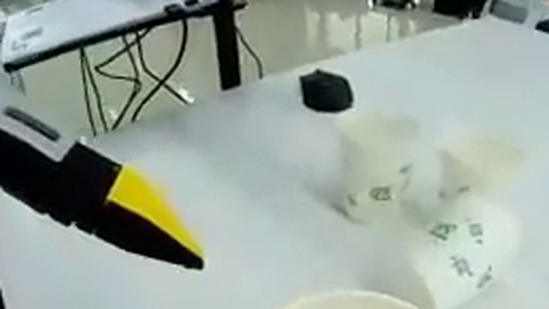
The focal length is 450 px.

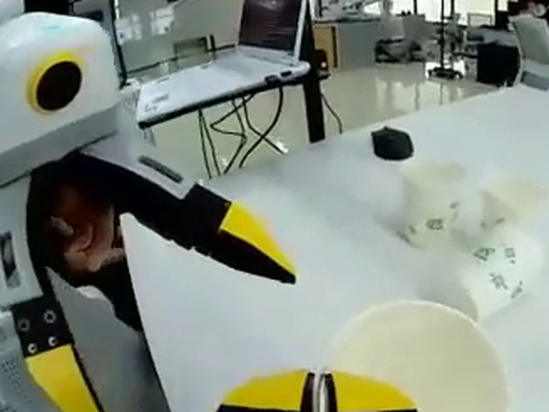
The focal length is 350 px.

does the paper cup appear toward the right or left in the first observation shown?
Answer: Right.
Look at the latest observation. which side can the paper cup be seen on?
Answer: Right.
